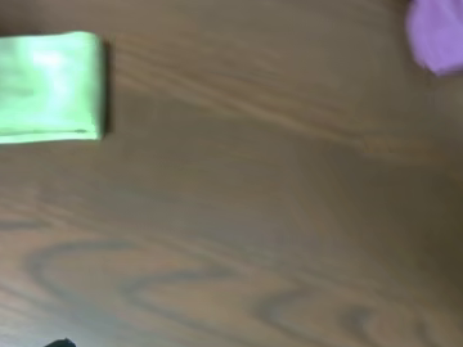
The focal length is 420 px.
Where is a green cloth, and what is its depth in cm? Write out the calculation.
Location: (18, 93)
Endpoints: (16, 38), (21, 142)
Span in the image = √((21 − 16)² + (142 − 38)²) = 104 px
Physical span ≈ 11.3 cm
Depth = focal length × physical span ÷ span in the image = 420 × 11.3 ÷ 104 = 45.6 cm
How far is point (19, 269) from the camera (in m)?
0.410
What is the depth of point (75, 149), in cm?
45.4
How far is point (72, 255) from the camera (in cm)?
42.0
